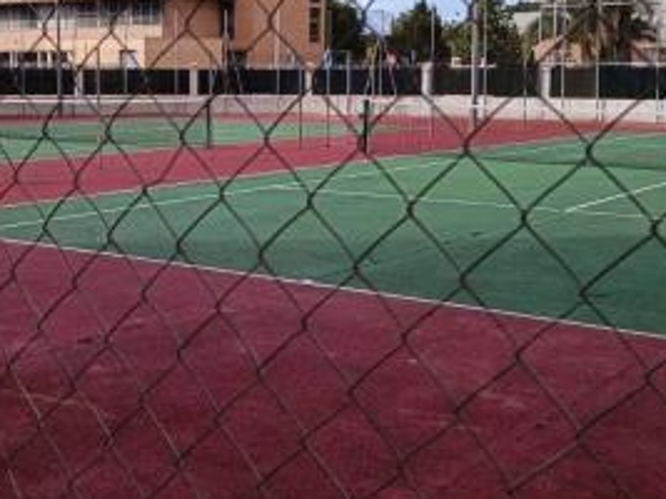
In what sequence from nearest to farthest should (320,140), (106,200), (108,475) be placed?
1. (108,475)
2. (106,200)
3. (320,140)

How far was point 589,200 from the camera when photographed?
1387cm

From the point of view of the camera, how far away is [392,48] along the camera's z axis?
6.36ft

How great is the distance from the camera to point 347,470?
15.5 feet

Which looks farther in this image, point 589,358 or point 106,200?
point 106,200

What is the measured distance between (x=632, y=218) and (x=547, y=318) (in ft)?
15.4

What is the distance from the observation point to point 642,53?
59.6 inches

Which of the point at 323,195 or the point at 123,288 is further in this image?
the point at 323,195

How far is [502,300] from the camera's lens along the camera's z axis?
8.25m

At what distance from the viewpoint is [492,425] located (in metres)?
5.30

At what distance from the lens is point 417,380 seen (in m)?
5.92

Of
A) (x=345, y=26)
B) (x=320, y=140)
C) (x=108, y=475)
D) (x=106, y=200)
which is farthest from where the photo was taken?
(x=320, y=140)

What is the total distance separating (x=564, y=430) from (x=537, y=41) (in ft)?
10.9

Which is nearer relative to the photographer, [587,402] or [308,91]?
[308,91]

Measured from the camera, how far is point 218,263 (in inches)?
385

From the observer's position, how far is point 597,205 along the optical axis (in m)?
13.4

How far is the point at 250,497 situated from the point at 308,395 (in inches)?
54.6

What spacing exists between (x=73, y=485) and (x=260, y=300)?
12.7 ft

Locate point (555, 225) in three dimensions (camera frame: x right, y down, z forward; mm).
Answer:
(2277, -259, 12028)

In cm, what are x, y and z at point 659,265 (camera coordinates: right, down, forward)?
(268, 12, 972)

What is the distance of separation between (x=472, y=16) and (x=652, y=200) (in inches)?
537

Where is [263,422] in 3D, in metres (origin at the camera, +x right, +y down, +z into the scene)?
(-0.33, 0.80, 5.27)

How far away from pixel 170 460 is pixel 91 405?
0.80 m
